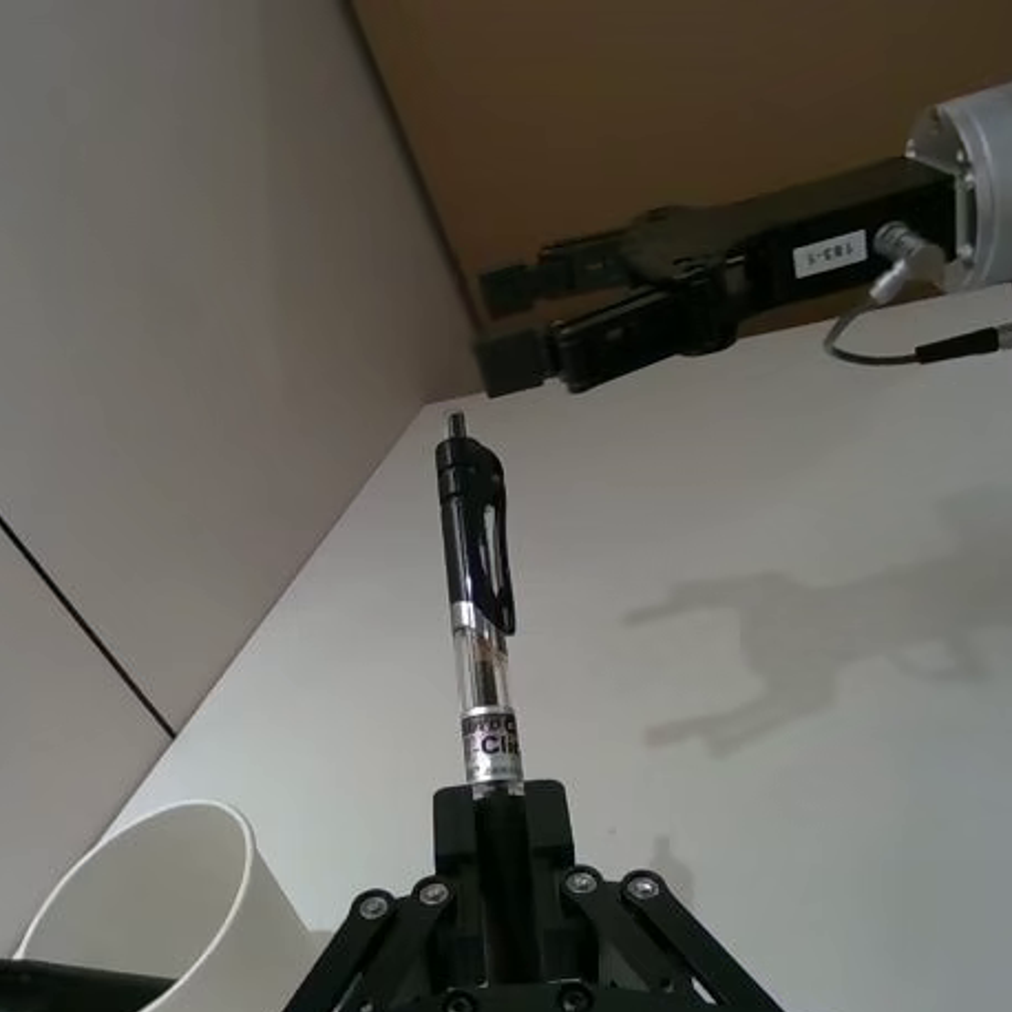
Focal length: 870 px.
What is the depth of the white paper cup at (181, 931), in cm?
28.7
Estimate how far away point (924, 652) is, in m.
0.392
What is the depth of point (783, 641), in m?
0.430
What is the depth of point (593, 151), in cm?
72.2
